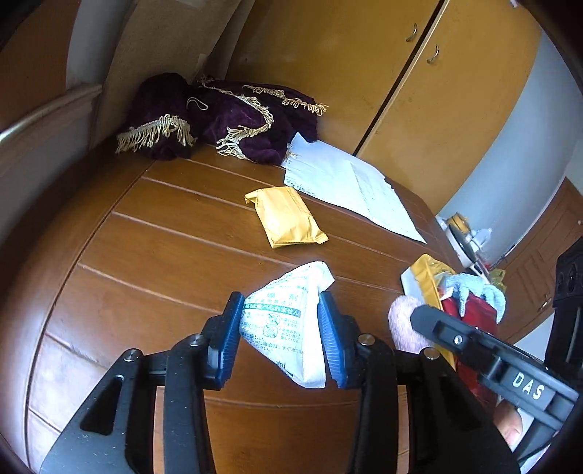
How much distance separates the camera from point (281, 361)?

about 9.5cm

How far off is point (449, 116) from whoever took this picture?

about 42.7cm

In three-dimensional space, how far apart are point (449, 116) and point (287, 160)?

about 51.4cm

